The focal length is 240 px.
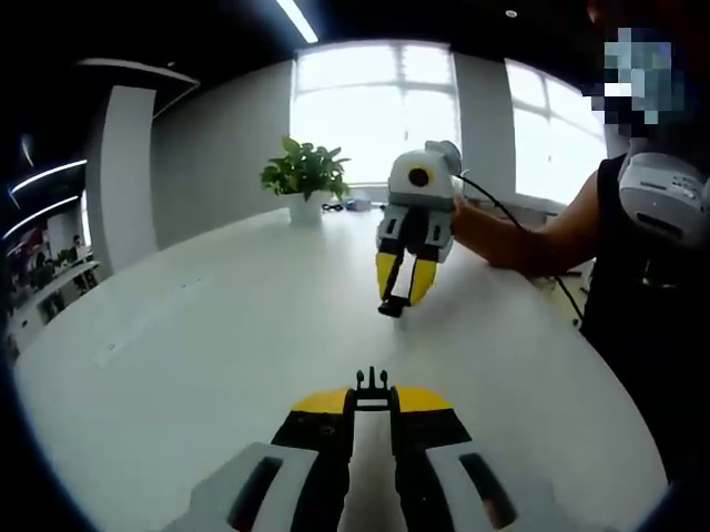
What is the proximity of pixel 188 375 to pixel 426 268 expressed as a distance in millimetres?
259

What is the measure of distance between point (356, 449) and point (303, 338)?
0.443ft

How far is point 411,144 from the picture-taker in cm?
202.3

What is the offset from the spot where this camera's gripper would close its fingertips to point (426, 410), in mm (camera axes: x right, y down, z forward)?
(27, 2, -44)

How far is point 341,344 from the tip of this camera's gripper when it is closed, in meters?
0.104

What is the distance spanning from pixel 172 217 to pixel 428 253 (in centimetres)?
350.0

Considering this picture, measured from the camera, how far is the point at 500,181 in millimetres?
1967

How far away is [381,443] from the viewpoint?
0.125 m

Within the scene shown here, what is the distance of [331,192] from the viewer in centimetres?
90.9

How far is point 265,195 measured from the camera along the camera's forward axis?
2204 mm

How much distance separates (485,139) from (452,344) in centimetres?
244.9

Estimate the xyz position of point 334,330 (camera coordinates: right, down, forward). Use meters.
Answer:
(-0.034, 0.056, 0.245)

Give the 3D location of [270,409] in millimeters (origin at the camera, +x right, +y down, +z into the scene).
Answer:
(-72, 99, 147)

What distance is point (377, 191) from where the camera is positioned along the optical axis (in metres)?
2.158

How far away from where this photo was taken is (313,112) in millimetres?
1966

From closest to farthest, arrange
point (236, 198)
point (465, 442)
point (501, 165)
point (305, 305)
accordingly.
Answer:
point (465, 442)
point (305, 305)
point (501, 165)
point (236, 198)

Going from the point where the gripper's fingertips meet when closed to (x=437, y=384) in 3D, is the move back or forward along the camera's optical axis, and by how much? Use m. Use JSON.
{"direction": "forward", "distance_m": 0.047}

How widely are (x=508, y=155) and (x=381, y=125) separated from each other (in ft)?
4.435

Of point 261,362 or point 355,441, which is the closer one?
point 355,441

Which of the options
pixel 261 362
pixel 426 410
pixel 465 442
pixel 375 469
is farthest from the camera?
pixel 261 362

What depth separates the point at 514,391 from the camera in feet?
0.487

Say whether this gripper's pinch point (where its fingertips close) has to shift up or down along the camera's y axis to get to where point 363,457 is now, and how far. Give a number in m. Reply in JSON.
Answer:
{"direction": "down", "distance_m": 0.061}

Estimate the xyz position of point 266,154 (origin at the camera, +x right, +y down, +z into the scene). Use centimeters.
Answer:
(-102.7, -128.5, 203.5)

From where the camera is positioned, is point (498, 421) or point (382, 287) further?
point (382, 287)

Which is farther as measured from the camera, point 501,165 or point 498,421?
point 501,165

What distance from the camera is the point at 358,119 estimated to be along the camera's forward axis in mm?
1969

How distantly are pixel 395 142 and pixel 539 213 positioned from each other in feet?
5.683
